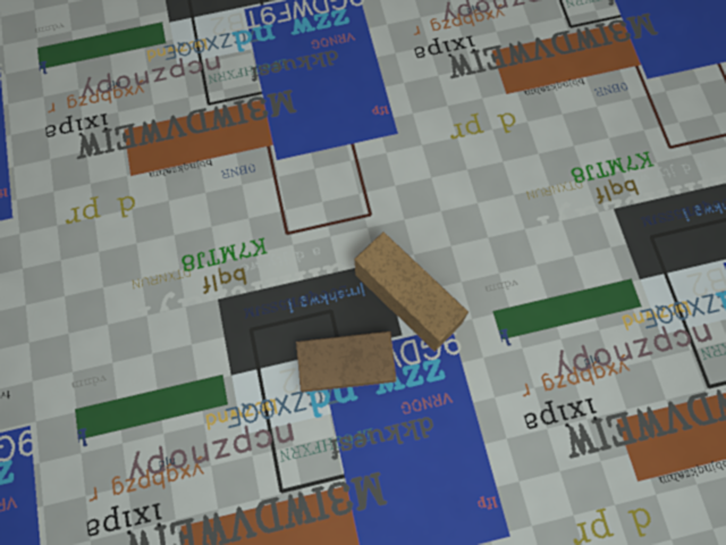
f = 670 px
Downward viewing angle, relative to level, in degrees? 73
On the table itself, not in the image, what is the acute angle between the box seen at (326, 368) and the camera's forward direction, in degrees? 87
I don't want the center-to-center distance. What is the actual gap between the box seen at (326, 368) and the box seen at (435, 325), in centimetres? 1.4
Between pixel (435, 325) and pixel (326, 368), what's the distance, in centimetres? 8.1
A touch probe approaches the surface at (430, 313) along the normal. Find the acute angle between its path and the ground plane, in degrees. 90
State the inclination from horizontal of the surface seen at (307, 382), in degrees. 1
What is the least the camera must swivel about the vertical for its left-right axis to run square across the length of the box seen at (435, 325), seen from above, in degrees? 41
